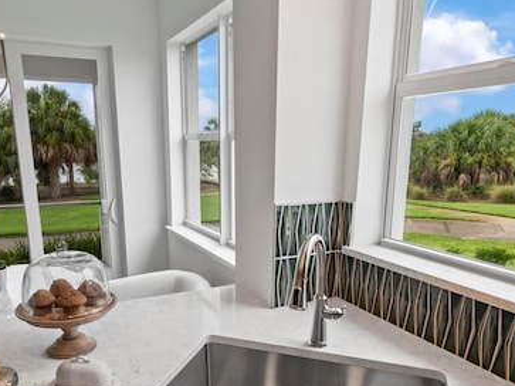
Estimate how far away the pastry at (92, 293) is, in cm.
111.2
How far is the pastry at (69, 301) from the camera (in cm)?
105.8
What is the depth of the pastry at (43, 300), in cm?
105.5
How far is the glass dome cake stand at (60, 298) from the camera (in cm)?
111.4
